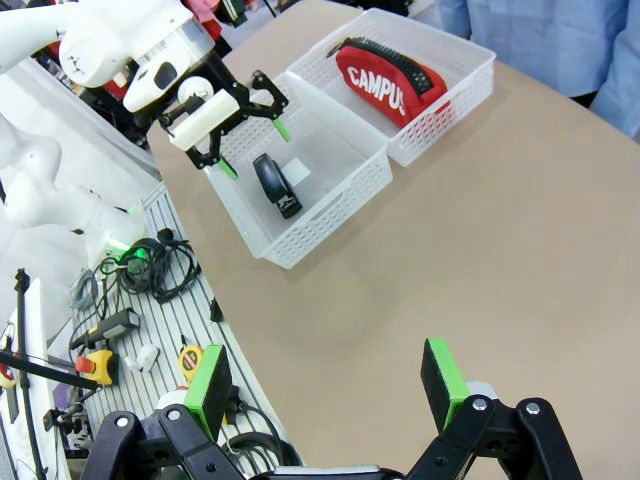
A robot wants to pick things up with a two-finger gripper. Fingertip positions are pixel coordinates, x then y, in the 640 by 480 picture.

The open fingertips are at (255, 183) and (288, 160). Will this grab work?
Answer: Yes

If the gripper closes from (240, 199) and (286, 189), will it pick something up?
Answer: No

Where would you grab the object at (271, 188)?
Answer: [[259, 200], [297, 171]]

